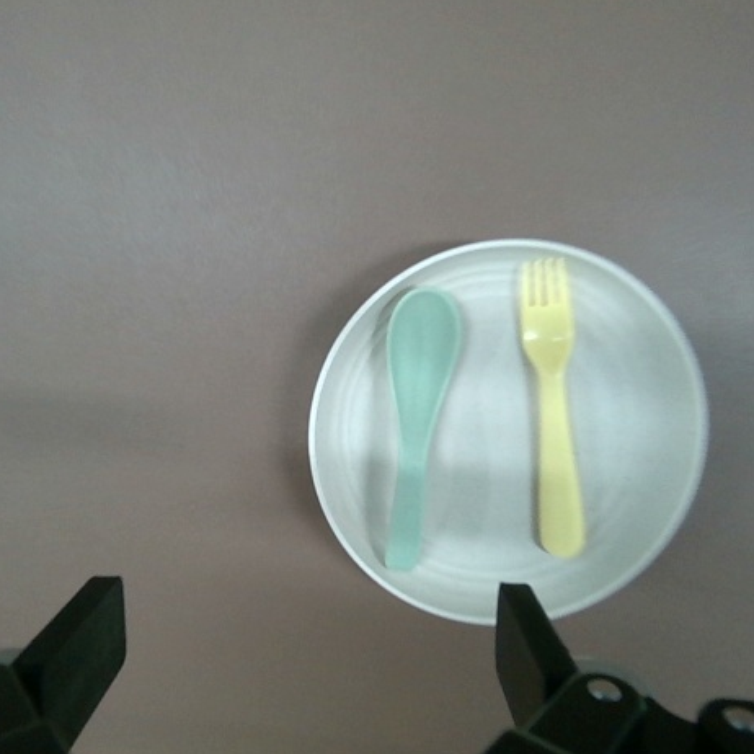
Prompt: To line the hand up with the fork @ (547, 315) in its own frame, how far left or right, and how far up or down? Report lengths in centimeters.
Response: Move the gripper 11.2 cm to the right and 8.0 cm up.

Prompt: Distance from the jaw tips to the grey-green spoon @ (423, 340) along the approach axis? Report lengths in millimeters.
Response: Close to 164 mm.

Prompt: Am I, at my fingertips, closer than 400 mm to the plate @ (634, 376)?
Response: Yes

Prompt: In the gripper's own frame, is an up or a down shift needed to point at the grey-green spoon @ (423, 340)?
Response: It's up.

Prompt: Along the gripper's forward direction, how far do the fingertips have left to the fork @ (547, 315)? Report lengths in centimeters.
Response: 17.1 cm ahead.

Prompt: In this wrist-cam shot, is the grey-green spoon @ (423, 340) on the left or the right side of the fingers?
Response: Right!

